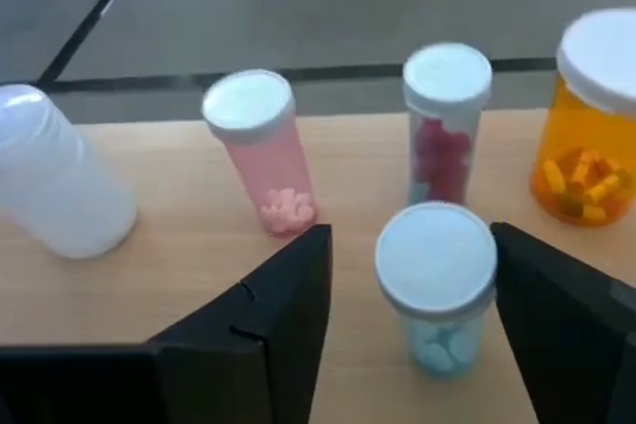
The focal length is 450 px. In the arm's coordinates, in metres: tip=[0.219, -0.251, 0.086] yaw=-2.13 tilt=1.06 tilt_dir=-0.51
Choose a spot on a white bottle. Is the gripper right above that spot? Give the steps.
White bottle: pixel (36, 174)
Where the gripper would land: (422, 247)
Offset right in the picture ≈ -0.118 m
Offset up in the picture ≈ 0.034 m
Picture right, in the arm's axes = (cos(yaw), sin(yaw)) = (cos(-2.13), sin(-2.13)) = (-0.531, -0.848)
Picture up, in the arm's axes = (-sin(yaw), cos(yaw)) = (0.848, -0.531)
Move = offset right * picture right + offset up * picture up = -0.118 * (-0.531, -0.848) + 0.034 * (0.848, -0.531) = (0.091, 0.082) m
Goal = tip + move = (0.219, -0.251) + (0.091, 0.082) = (0.310, -0.169) m
Distance to move = sqrt(0.091^2 + 0.082^2) = 0.122 m
Lined up (within 0.02 m)? 0.122 >= 0.02, so no
